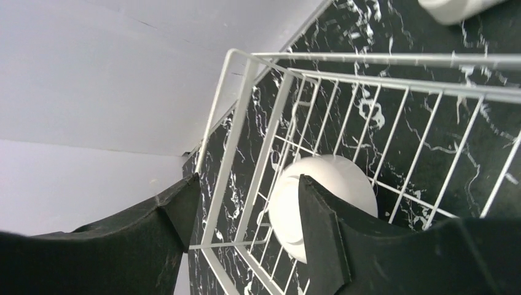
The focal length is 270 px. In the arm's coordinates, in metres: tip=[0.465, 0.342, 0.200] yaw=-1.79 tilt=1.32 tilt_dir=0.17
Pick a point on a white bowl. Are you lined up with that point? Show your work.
White bowl: pixel (332, 169)
Going straight down, the gripper lands at: (367, 190)
Gap right in the image ≈ -0.017 m
Gap up in the image ≈ 0.017 m
Image right, in the arm's axes = (cos(yaw), sin(yaw)) = (cos(-1.79), sin(-1.79)) = (-0.217, -0.976)
Image up, in the arm's axes = (-sin(yaw), cos(yaw)) = (0.976, -0.217)
Move = gap right × image right + gap up × image up = -0.017 × (-0.217, -0.976) + 0.017 × (0.976, -0.217) = (0.020, 0.013) m
New position = tip + move = (0.465, 0.342) + (0.020, 0.013) = (0.485, 0.355) m
Distance to move = √(0.020² + 0.013²) = 0.024 m
Lined up (within 0.02 m)? 0.024 ≥ 0.02, so no
